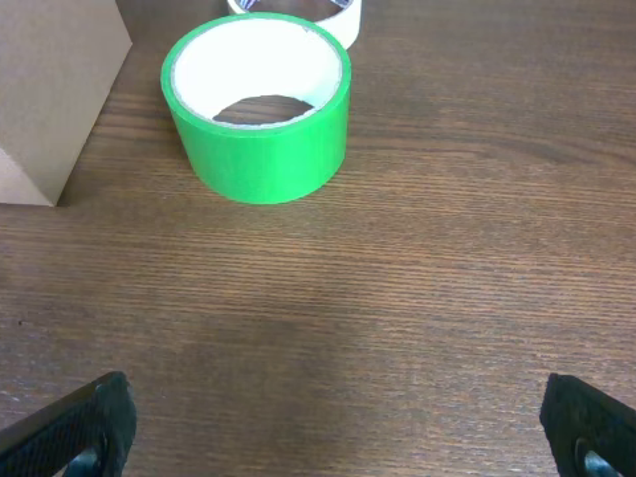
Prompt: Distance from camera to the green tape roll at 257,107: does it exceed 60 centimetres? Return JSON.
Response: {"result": false}

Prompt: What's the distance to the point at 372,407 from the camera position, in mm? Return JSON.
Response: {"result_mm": 176}

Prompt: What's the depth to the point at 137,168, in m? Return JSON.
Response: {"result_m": 0.239}

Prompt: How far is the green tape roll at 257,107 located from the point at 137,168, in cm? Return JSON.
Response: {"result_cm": 7.8}

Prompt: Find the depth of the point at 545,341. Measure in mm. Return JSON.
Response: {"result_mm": 189}

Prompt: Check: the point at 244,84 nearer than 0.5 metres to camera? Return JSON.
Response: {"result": true}

